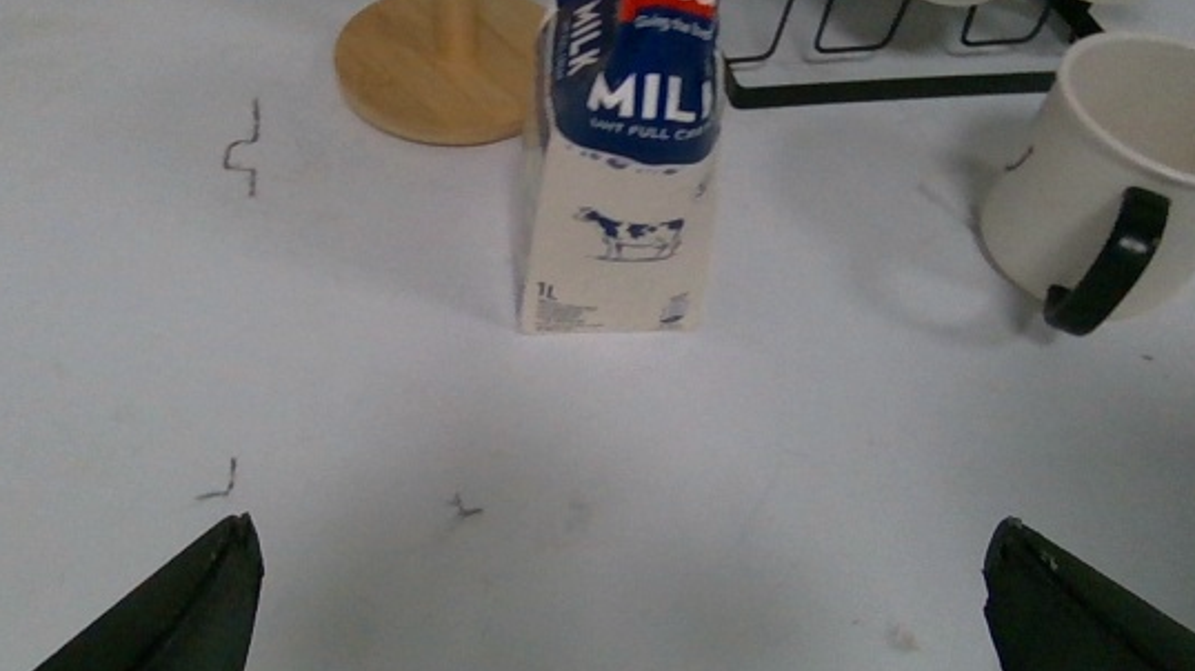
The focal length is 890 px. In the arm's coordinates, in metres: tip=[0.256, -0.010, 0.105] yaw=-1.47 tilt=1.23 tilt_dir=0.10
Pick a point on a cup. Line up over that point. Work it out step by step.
Cup: at (1116, 203)
Where the gripper would land: below the image
Offset right in the image ~ 0.217 m
Offset up in the image ~ 0.205 m
Image right, in the arm's axes = (cos(yaw), sin(yaw)) = (cos(-1.47), sin(-1.47)) = (0.101, -0.995)
Image up, in the arm's axes = (-sin(yaw), cos(yaw)) = (0.995, 0.101)
Move = offset right * image right + offset up * image up = 0.217 * (0.101, -0.995) + 0.205 * (0.995, 0.101) = (0.226, -0.195) m
Goal = tip + move = (0.256, -0.010) + (0.226, -0.195) = (0.482, -0.205) m
Length of the move = sqrt(0.226**2 + (-0.195)**2) = 0.298 m
Lined up before moving (within 0.02 m)? 0.298 >= 0.02, so no
